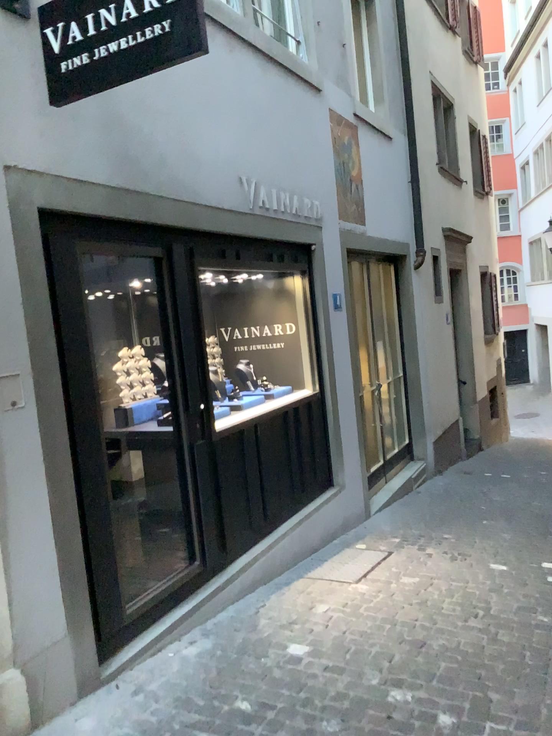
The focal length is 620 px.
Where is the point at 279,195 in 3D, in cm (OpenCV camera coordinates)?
(3, -123, 459)

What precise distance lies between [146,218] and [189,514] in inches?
66.1

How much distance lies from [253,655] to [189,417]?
1349mm

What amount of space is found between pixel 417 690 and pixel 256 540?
1699 millimetres

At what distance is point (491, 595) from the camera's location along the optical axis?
12.3ft

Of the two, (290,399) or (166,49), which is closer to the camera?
(166,49)

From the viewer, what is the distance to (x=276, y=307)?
15.0ft

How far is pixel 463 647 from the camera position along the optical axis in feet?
9.98

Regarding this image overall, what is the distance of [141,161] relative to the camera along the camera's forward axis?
322 cm

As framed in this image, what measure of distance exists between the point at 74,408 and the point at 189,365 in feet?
3.29

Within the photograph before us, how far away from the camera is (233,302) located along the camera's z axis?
4082 mm

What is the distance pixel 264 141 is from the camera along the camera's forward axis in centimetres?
445

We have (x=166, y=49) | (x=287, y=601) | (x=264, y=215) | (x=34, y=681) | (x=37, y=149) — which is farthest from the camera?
(x=264, y=215)

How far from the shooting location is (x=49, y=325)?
8.65ft

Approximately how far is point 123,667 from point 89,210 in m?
2.15

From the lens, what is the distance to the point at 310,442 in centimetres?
498

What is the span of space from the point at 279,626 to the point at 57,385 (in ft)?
5.79

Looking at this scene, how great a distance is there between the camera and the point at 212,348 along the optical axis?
12.5 feet

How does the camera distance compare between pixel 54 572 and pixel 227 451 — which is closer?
pixel 54 572

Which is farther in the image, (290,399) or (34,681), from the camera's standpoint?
(290,399)

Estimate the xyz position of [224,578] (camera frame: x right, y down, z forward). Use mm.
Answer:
(-305, 1318, 3721)

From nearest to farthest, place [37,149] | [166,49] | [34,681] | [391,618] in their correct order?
[166,49], [34,681], [37,149], [391,618]

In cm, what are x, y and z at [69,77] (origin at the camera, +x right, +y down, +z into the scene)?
(-83, -113, 247)
